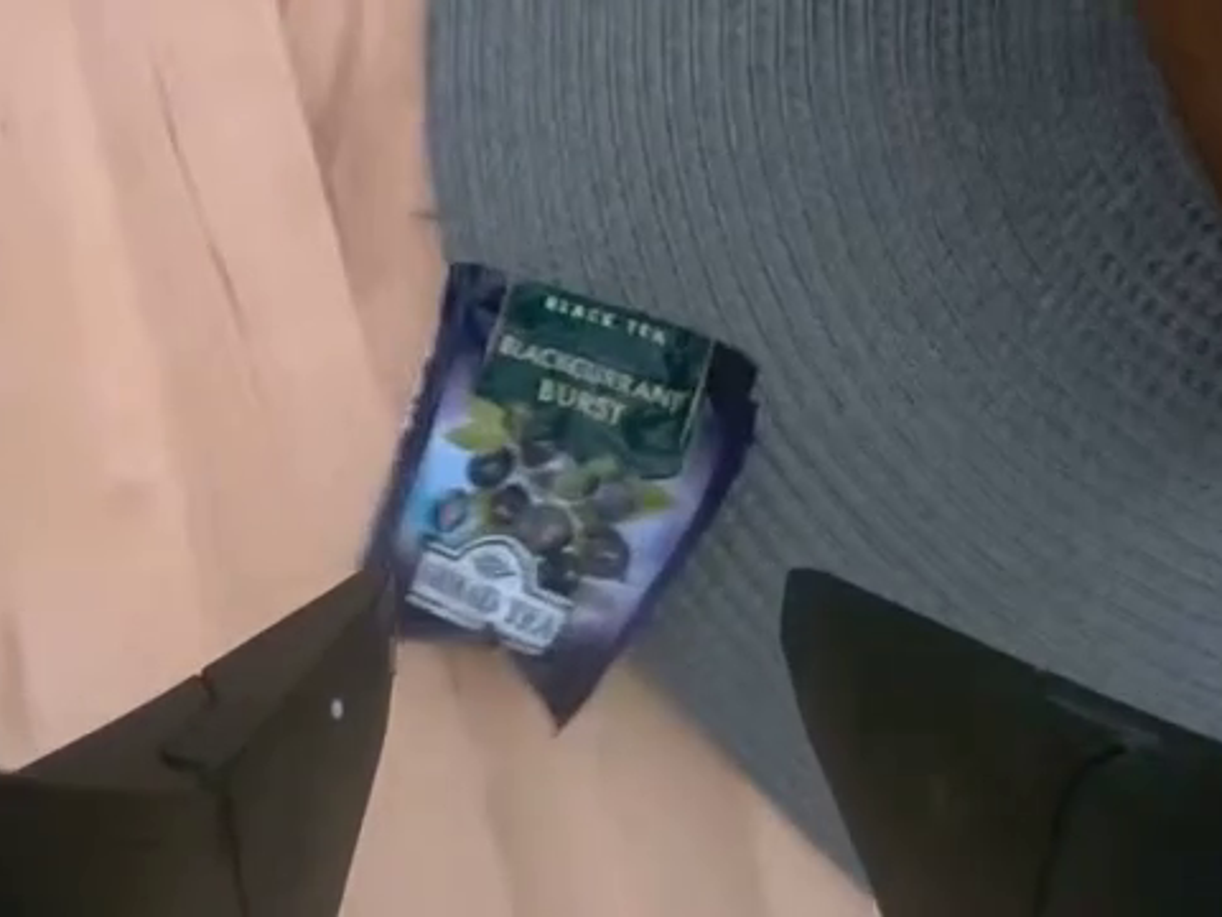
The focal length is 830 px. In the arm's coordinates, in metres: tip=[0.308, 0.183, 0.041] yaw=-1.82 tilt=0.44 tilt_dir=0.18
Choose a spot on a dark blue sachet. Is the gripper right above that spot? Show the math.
Dark blue sachet: pixel (558, 490)
Spot straight below the gripper: (618, 577)
Error right in the picture: about -0.011 m
Error up in the picture: about 0.016 m
Picture right, in the arm's axes = (cos(yaw), sin(yaw)) = (cos(-1.82), sin(-1.82)) = (-0.247, -0.969)
Picture up, in the arm's axes = (-sin(yaw), cos(yaw)) = (0.969, -0.247)
Move = error right * picture right + error up * picture up = -0.011 * (-0.247, -0.969) + 0.016 * (0.969, -0.247) = (0.018, 0.007) m
Target = tip + move = (0.308, 0.183) + (0.018, 0.007) = (0.326, 0.190) m
Length of the move = sqrt(0.018^2 + 0.007^2) = 0.019 m
Lined up (within 0.02 m)? 0.019 < 0.02, so yes
